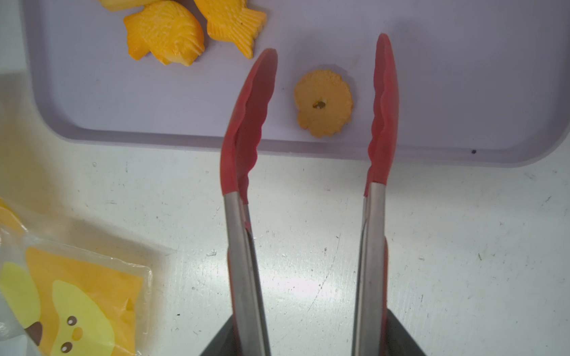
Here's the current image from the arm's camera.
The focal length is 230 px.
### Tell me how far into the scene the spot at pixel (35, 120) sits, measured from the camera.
Approximately 7.9 inches.

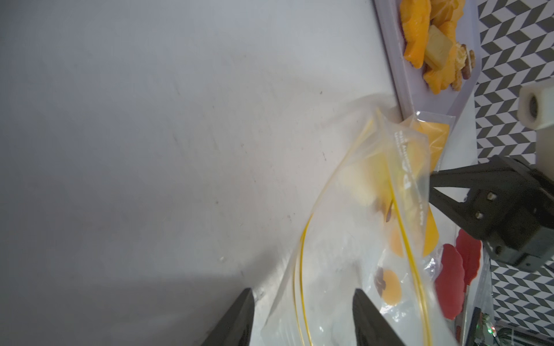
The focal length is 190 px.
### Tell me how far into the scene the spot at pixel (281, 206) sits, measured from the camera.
Approximately 4.5 inches.

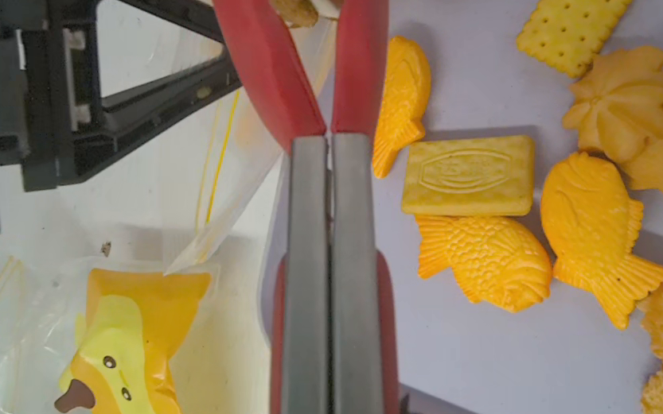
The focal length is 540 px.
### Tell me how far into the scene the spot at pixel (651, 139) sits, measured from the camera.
Approximately 8.4 inches.

